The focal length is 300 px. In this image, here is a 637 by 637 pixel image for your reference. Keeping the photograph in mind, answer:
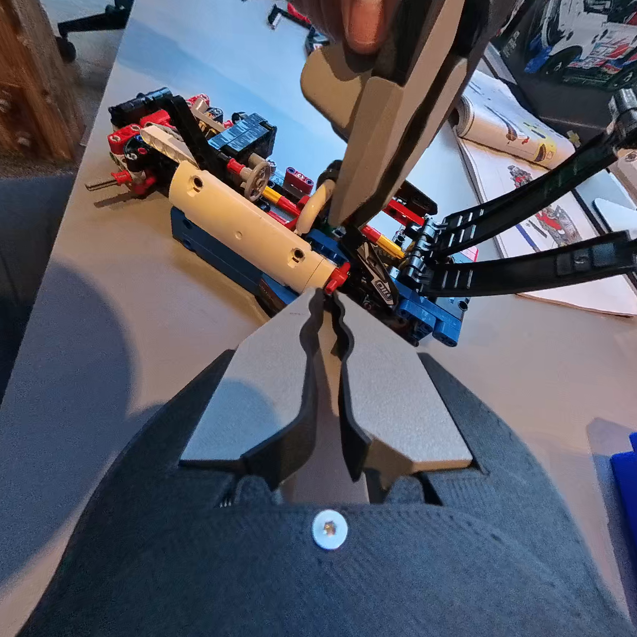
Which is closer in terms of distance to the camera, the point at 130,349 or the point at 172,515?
the point at 172,515

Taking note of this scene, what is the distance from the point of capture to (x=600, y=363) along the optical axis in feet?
0.894

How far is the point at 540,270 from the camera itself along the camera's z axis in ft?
0.441

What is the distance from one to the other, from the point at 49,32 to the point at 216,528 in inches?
52.51

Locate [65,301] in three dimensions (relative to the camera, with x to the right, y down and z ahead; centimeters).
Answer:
(-12.8, -0.8, 15.7)

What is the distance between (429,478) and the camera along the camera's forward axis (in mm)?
60

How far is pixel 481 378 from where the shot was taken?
0.720ft

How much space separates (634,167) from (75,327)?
0.568m

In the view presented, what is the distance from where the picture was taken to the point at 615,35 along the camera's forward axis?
45.5 centimetres

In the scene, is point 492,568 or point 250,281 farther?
point 250,281

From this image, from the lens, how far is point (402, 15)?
109mm

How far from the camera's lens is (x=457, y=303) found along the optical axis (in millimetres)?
180

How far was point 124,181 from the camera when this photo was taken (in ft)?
0.600

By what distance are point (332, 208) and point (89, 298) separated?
136 millimetres

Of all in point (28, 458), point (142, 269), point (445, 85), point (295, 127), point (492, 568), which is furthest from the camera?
point (295, 127)

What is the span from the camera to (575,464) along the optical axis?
0.208m

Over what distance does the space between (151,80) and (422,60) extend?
0.809ft

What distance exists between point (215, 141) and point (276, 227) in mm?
62

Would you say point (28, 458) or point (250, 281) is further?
point (250, 281)

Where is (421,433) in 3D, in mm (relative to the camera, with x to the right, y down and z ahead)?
(24, 27, 69)

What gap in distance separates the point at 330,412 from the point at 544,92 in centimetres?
74.2

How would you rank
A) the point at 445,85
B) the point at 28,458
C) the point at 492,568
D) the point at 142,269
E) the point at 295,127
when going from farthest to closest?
the point at 295,127 > the point at 142,269 > the point at 445,85 > the point at 28,458 > the point at 492,568

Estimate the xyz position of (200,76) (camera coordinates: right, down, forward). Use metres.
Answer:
(-0.107, -0.220, 0.282)
